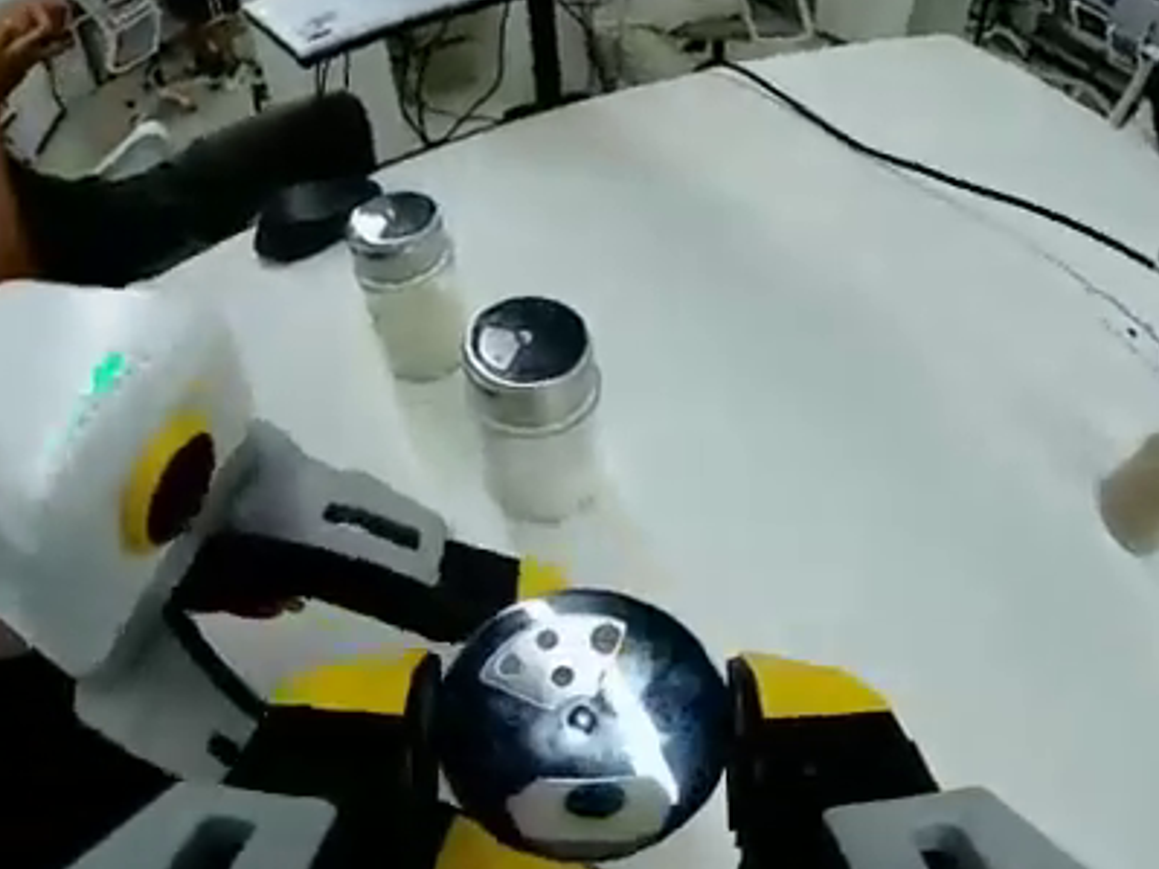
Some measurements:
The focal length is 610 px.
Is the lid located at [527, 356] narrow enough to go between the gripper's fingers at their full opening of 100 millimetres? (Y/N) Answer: Y
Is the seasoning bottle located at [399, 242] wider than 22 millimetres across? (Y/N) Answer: Y
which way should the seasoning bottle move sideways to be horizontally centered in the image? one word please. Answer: Right
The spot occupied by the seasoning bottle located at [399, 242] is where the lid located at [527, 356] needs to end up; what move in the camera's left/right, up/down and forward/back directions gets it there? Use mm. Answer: Left by 60 millimetres, up by 52 millimetres, forward by 48 millimetres
